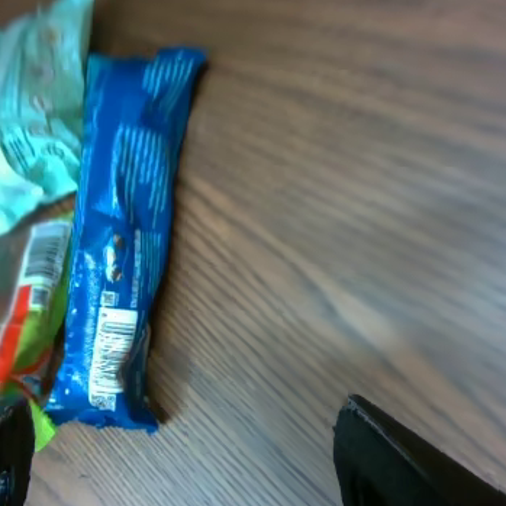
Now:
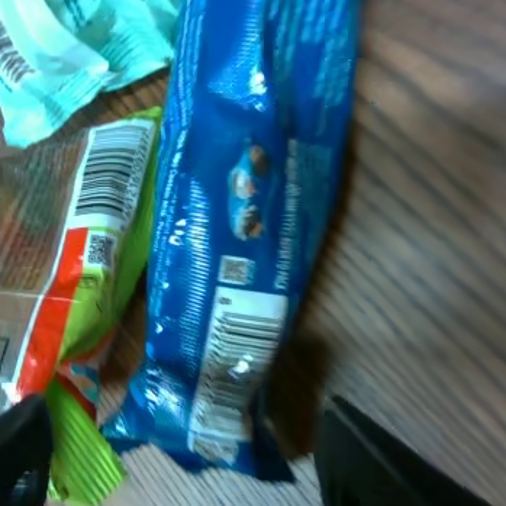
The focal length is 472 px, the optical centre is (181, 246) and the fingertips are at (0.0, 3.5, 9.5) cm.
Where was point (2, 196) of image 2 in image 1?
out of view
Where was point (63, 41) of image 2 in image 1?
[16, 179]
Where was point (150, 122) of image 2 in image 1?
[68, 222]
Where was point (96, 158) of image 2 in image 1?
[37, 244]
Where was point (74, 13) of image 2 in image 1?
[22, 164]
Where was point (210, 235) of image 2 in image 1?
[96, 281]
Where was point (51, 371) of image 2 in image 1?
[10, 369]
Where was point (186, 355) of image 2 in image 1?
[85, 349]
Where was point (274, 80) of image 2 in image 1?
[125, 202]
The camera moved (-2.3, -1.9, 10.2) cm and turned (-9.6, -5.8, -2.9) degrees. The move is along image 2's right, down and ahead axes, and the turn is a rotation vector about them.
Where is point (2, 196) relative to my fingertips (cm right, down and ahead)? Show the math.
Same point in image 1: out of view, so can't triangulate
Depth ≈ 15.6 cm
Right of the camera = (x - centre x) · depth / focal length = (2 - 181) · 15.6 / 472 = -5.9 cm
Down from the camera = (y - centre y) · depth / focal length = (196 - 246) · 15.6 / 472 = -1.7 cm
From the fingertips = (right, down, depth) - fingertips = (-5.9, -1.7, 15.6) - (0.0, 3.5, 9.5) = (-5.9, -5.2, 6.1) cm
Is that point where the fingertips would close? no
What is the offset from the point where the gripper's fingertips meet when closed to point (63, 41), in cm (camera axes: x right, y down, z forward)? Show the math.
Same point in image 1: (16, 179)
Lens distortion: small
With the camera's turn undone = (16, 179) rotated by (9.6, 5.8, 2.9) degrees = (68, 92)
Parallax in y = 92 - 41 = 51 px
Pixels from centre = 92 - 246 = -154 px
Depth = (focal length · move down - pixels from centre · move ahead) / parallax = (472 · (-1.9) - (-154) · 10.2) / 51 = (-896.8 - (-1570.8)) / 51 = 674 / 51 = 13.2 cm
Right of the camera = (x - centre x) · depth / focal length = (63 - 181) · 13.2 / 472 = -3.3 cm
Down from the camera = (y - centre y) · depth / focal length = (41 - 246) · 13.2 / 472 = -5.7 cm
From the fingertips = (right, down, depth) - fingertips = (-3.3, -5.7, 13.2) - (0.0, 3.5, 9.5) = (-3.3, -9.2, 3.7) cm
Is that point where the fingertips would close? no
